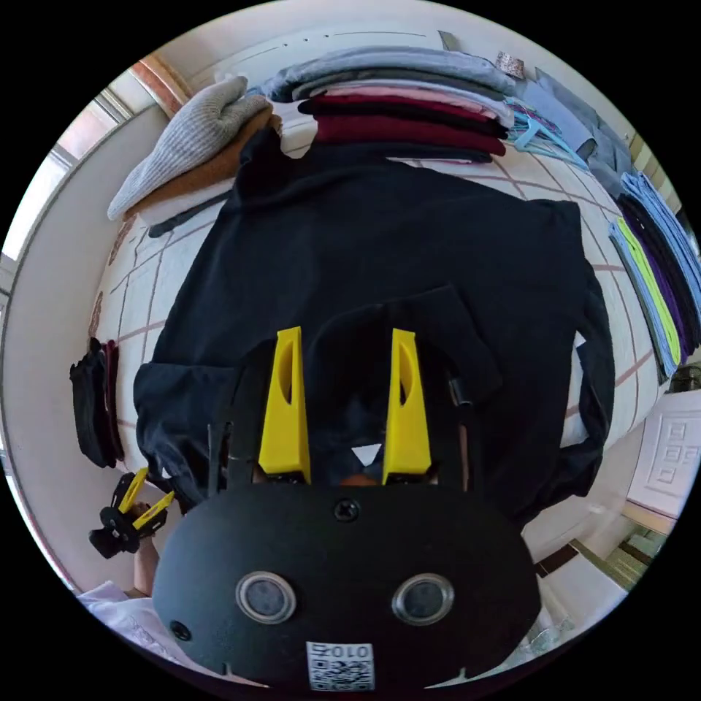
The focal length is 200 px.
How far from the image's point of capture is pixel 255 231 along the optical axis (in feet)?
0.798

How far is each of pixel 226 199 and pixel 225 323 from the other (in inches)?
11.48

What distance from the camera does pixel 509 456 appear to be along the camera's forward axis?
163 millimetres

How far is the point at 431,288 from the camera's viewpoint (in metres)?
0.191

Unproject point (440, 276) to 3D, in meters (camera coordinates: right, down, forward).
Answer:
(0.094, -0.086, 0.191)

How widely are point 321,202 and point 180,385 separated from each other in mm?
318

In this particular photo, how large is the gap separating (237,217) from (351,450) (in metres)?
0.369

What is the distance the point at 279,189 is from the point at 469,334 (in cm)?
32.5

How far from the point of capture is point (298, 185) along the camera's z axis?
9.07 inches

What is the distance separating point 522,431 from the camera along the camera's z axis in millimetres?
161

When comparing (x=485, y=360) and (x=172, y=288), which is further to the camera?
(x=172, y=288)

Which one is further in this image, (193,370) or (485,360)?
(193,370)

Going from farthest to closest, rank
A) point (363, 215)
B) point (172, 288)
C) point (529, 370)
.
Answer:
point (172, 288), point (363, 215), point (529, 370)

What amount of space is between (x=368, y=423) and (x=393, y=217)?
9.13 inches

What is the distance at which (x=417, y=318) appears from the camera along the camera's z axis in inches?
7.49

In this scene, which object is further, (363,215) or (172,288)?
(172,288)

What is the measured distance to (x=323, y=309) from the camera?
205 millimetres

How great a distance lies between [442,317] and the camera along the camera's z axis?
0.187 m

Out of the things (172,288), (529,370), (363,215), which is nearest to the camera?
(529,370)

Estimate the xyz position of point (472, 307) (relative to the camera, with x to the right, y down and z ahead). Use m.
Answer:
(0.123, -0.052, 0.182)

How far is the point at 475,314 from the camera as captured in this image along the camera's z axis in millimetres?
181

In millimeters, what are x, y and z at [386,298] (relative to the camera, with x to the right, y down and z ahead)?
(36, -60, 196)

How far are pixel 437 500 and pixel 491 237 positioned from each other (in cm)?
26.1
